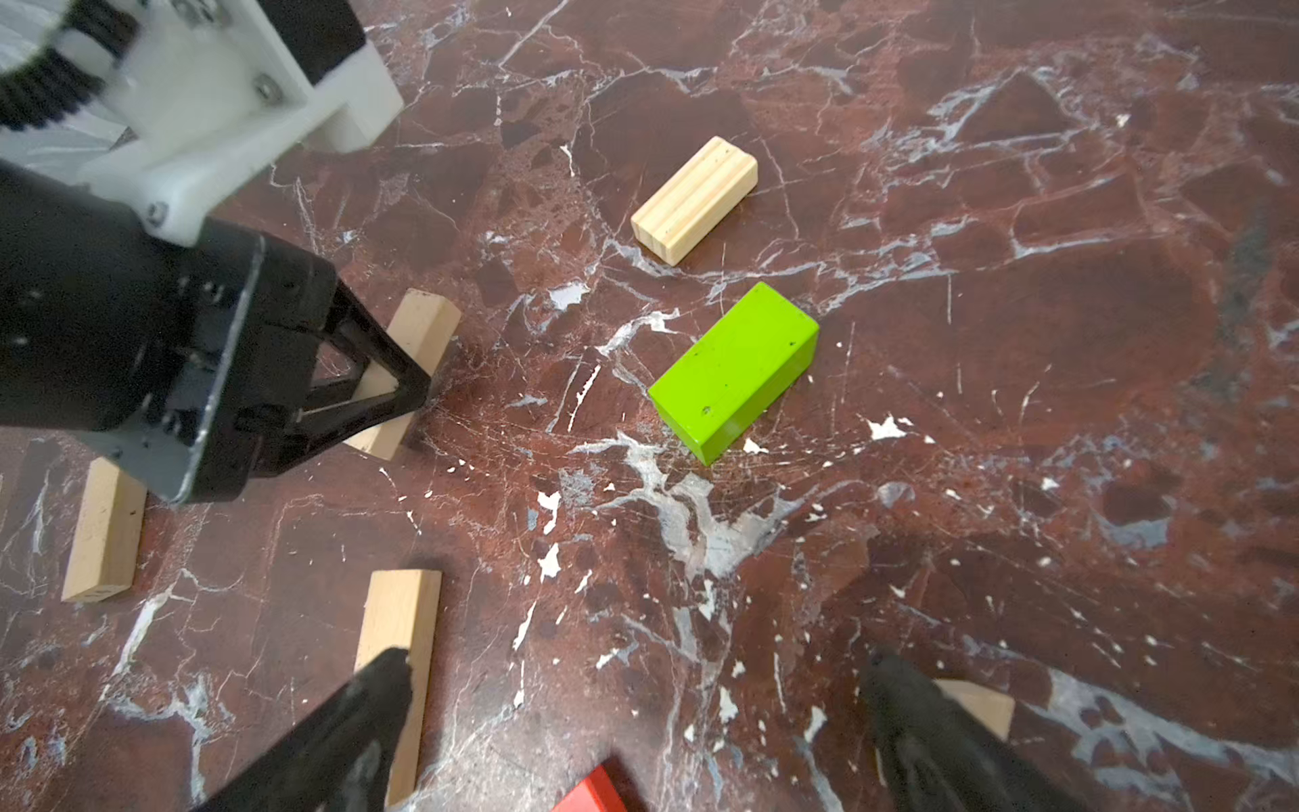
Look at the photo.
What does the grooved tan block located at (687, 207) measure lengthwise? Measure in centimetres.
about 6.3 centimeters

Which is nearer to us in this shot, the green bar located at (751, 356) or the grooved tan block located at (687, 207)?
the green bar

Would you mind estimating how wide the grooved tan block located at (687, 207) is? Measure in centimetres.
about 3.2 centimeters

